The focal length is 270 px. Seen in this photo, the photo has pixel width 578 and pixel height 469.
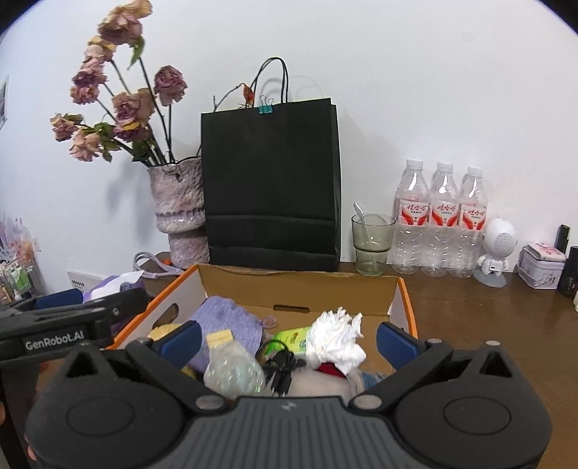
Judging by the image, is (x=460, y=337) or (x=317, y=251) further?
(x=317, y=251)

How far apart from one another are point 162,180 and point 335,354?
0.464 meters

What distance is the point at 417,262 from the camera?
1.660 feet

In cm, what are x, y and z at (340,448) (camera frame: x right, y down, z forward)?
(1.0, 3.6, 4.2)

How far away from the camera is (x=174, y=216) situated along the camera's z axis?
20.50 inches

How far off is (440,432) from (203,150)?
0.521 m

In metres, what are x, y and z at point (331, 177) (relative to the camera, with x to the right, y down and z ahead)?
(0.066, -0.132, 0.409)

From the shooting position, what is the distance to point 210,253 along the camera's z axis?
21.22 inches

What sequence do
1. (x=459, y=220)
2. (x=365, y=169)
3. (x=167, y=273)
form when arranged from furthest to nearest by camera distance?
(x=167, y=273) > (x=365, y=169) > (x=459, y=220)

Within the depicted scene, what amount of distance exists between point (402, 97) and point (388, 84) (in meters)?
0.038

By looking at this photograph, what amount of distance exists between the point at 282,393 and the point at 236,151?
15.82 inches

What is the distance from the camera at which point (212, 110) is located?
0.521m

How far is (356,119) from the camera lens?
461 mm

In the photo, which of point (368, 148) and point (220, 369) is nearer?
point (220, 369)

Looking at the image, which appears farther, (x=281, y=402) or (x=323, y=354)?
(x=323, y=354)

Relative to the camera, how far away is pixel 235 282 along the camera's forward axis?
1.430ft

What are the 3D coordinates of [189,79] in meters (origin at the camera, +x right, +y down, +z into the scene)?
(-0.239, -0.430, 0.497)

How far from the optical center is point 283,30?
40.6 cm

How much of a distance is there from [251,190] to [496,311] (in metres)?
0.503

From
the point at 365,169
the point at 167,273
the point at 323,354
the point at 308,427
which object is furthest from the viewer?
the point at 167,273

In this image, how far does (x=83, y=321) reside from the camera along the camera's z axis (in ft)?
0.362

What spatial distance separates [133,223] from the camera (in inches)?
28.71

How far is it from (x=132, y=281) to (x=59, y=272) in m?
1.163
